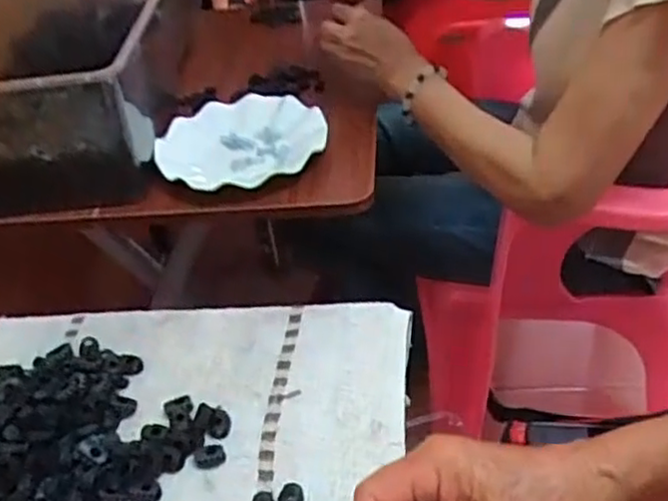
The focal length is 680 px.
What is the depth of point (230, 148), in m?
0.724
